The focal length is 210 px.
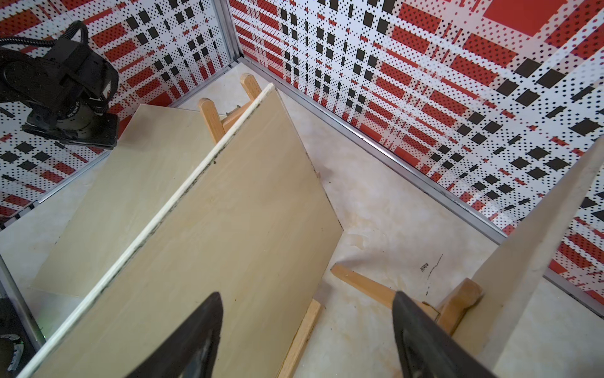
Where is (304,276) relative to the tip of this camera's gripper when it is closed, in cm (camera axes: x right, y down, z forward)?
(0.1, 8.1, 23.5)

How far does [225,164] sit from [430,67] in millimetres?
410

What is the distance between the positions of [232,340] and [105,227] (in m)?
0.435

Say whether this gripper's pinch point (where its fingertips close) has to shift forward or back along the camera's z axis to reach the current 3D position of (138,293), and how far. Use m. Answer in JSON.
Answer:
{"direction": "forward", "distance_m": 0.050}

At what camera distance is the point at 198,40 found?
24.68 inches

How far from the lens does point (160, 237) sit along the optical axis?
5.85 inches

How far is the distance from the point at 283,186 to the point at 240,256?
0.273 ft

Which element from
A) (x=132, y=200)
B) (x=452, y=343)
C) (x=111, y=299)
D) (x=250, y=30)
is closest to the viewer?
(x=452, y=343)

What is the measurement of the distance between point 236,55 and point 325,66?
14.25 inches

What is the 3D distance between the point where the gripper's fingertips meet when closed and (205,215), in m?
0.115

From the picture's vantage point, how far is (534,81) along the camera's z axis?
30.6cm

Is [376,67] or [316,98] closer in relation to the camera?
[376,67]

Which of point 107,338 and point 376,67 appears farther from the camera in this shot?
point 376,67

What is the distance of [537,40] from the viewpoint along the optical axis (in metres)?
0.277

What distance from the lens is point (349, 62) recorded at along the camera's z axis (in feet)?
1.623

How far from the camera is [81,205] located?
482mm

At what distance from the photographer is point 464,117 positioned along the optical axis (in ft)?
1.343

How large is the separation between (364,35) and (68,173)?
2.628 ft

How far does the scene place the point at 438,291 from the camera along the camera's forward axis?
1.393 feet

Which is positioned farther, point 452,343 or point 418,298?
point 418,298

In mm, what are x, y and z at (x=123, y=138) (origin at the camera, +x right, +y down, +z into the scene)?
(-475, -116, 554)

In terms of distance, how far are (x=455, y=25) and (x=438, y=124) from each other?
17.9 centimetres

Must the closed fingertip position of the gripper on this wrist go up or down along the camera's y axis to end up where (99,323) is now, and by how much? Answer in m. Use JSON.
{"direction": "down", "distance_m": 0.029}

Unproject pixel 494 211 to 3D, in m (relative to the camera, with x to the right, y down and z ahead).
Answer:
(0.449, 0.057, 0.497)

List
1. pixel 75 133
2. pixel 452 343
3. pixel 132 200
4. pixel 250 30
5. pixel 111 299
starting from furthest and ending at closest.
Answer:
pixel 250 30 > pixel 132 200 > pixel 75 133 > pixel 111 299 > pixel 452 343

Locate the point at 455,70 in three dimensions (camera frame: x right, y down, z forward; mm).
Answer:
(262, -186, 365)

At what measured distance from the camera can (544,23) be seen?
0.264 m
